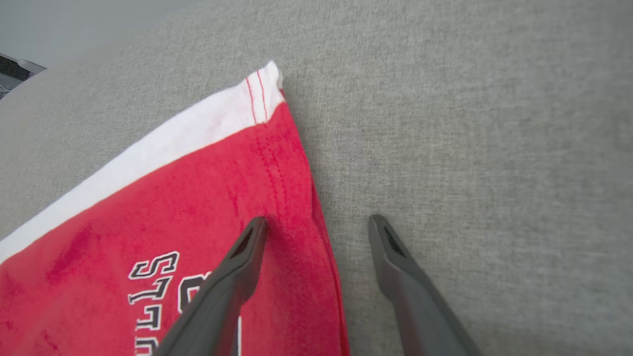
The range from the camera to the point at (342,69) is 13.4cm.
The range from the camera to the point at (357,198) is 11.3cm.
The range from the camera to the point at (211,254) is 11.6cm.
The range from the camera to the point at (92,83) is 22.4cm.
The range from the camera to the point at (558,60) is 10.0cm.
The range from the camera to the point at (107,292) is 13.0cm.
